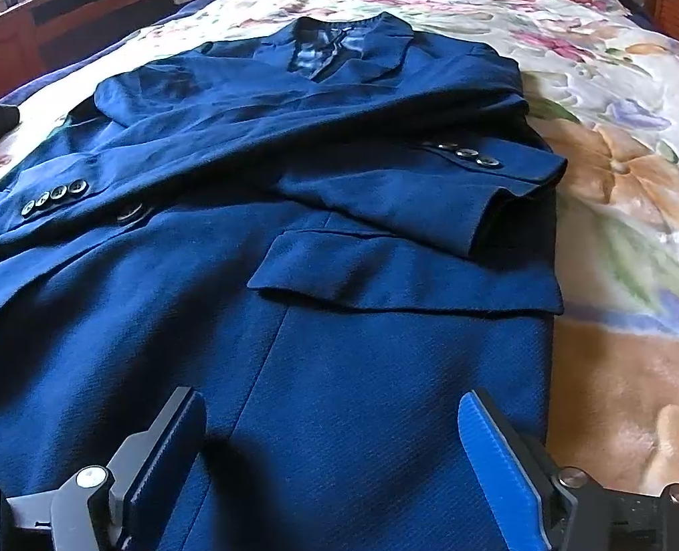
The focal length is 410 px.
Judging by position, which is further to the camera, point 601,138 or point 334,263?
point 601,138

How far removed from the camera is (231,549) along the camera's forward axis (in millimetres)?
91

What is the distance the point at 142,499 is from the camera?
0.07 meters

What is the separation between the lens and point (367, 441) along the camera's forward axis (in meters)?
0.11

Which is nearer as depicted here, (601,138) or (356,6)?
(601,138)

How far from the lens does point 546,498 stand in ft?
0.21

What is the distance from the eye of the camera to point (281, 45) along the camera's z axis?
429 mm

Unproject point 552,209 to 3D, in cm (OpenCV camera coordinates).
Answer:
(11.4, -3.6, 19.9)

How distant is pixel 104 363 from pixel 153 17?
182.9cm

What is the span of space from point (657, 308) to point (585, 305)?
4.6 centimetres

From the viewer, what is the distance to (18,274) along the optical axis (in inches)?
6.60

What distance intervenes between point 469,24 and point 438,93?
423mm

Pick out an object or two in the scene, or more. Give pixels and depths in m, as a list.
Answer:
- coat (336, 354): 0.140 m
- cluttered desk (35, 26): 0.880 m

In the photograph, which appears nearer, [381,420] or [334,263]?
[381,420]

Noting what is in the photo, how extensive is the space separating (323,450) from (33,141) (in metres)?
0.48

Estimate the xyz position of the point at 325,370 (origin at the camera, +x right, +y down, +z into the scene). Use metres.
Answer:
(-0.005, 0.031, 0.135)

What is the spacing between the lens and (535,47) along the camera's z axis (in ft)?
1.52

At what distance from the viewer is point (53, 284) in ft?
0.50
